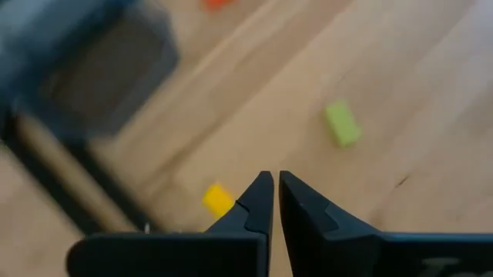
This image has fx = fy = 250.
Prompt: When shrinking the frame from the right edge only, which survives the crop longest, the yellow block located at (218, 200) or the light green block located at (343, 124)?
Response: The yellow block.

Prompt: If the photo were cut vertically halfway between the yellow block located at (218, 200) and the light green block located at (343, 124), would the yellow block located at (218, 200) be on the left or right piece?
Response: Left.

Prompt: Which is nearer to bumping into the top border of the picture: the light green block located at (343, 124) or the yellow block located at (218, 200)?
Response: The light green block.

